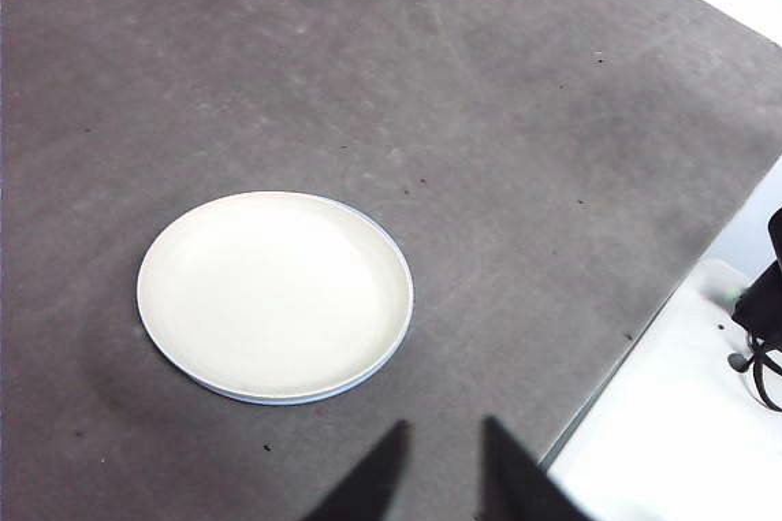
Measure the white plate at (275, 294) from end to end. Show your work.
Real span ≈ 20.8 cm
Endpoints: (137, 297), (412, 297)
Span in pixels = 412 − 137 = 275 px
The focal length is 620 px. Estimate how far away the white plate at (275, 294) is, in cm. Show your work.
Distance = focal length × real span ÷ span in pixels = 620 × 20.8 ÷ 275 = 46.9 cm
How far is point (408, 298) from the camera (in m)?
0.515
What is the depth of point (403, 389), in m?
0.486
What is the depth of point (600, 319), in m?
0.564
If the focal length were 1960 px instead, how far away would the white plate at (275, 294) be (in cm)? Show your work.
Distance = focal length × real span ÷ span in pixels = 1960 × 20.8 ÷ 275 = 148.2 cm
